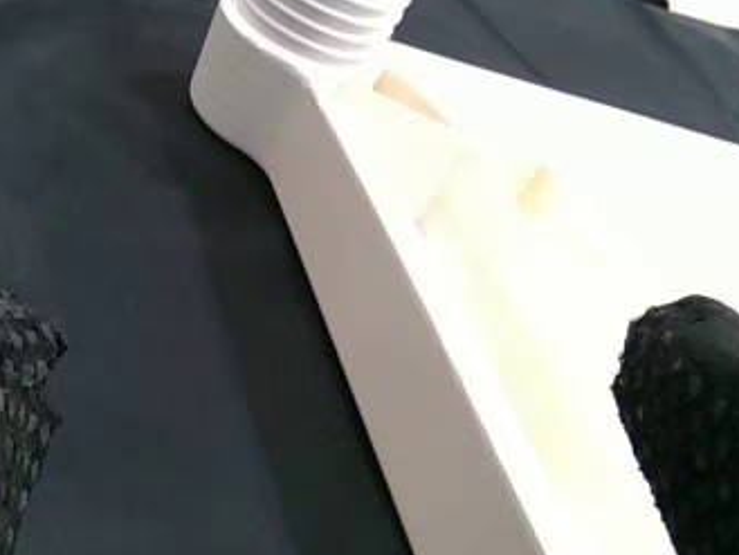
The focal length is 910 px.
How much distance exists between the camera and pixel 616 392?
0.11m

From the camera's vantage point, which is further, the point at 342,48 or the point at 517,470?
the point at 342,48

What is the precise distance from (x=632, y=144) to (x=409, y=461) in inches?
7.34

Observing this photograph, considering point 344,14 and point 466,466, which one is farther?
point 344,14

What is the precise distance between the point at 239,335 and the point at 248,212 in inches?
2.09

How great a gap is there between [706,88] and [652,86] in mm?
64

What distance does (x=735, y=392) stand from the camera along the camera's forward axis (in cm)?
8.5

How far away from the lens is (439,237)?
0.28 m

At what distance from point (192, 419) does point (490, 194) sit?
132mm

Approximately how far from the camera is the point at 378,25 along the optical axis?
26.5 cm

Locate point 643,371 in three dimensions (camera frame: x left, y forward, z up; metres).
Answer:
(-0.029, 0.101, -0.010)

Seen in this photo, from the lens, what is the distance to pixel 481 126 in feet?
1.02

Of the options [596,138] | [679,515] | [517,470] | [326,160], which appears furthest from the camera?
[596,138]

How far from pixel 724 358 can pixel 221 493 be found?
122 millimetres

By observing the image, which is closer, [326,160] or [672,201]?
[326,160]

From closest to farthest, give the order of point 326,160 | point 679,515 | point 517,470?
1. point 679,515
2. point 517,470
3. point 326,160

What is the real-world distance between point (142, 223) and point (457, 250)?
0.309 feet

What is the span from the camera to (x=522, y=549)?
0.17 metres

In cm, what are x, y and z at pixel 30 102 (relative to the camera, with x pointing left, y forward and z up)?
(9.8, 25.1, 5.1)

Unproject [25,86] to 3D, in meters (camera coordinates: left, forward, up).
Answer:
(0.101, 0.255, 0.056)

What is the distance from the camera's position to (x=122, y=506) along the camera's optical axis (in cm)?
17.3

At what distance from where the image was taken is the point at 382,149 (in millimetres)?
268

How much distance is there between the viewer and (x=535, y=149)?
325 millimetres
